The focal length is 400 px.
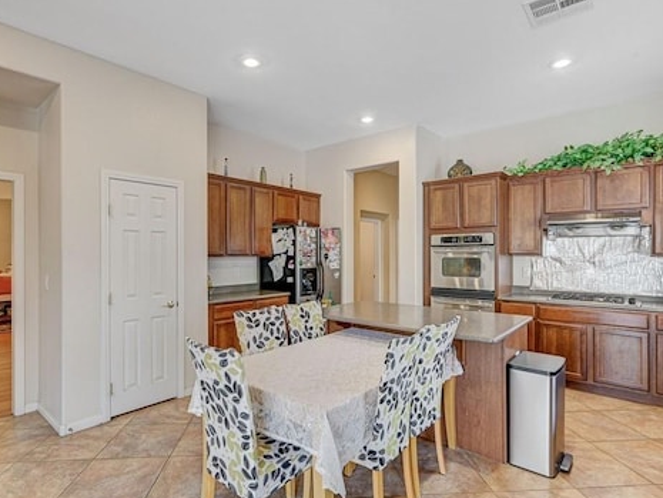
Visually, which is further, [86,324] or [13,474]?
[86,324]

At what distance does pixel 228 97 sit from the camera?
388 cm

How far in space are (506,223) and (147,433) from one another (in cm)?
415

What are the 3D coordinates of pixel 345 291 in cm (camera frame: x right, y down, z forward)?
(18, 60, 560)

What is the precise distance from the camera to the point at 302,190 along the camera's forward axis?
5.69m

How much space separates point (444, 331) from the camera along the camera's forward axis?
215 centimetres

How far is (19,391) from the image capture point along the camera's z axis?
10.7 ft

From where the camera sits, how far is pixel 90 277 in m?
3.03

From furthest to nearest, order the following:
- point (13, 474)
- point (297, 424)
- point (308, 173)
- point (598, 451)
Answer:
point (308, 173) → point (598, 451) → point (13, 474) → point (297, 424)

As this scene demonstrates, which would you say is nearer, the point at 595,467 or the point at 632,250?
the point at 595,467

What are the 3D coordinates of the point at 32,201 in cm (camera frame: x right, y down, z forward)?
(-264, -41, 333)

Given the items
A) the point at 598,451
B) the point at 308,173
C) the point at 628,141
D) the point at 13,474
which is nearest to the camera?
the point at 13,474

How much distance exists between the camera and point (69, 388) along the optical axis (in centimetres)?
292

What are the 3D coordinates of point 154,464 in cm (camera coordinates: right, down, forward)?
(-117, 141, 253)

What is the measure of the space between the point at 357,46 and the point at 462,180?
2.27 meters

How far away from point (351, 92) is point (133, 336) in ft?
9.81

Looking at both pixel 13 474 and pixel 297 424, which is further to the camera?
pixel 13 474

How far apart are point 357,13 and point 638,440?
141 inches

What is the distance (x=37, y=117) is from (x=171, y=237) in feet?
5.11

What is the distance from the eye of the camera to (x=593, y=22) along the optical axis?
9.07ft

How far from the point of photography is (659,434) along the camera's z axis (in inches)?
122

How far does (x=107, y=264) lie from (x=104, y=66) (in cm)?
160

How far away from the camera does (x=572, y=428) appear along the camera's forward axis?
10.4 ft
